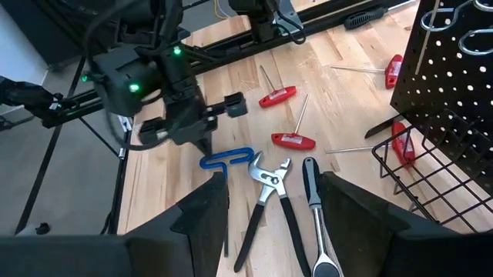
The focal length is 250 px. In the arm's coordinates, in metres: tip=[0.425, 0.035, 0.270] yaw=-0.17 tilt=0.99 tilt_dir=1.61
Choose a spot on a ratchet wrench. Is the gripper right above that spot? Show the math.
Ratchet wrench: at (312, 192)
Going straight down, the gripper lands at: (320, 265)
Error right in the picture ≈ 0.003 m
Error up in the picture ≈ 0.097 m
Picture right, in the arm's axes = (cos(yaw), sin(yaw)) = (cos(-0.17), sin(-0.17)) = (0.986, -0.169)
Picture up, in the arm's axes = (-sin(yaw), cos(yaw)) = (0.169, 0.986)
Move = error right × picture right + error up × picture up = 0.003 × (0.986, -0.169) + 0.097 × (0.169, 0.986) = (0.019, 0.095) m
Goal = tip + move = (0.425, 0.035) + (0.019, 0.095) = (0.444, 0.130) m
Distance to move = √(0.019² + 0.095²) = 0.097 m
Lined up (within 0.02 m)? 0.097 ≥ 0.02, so no
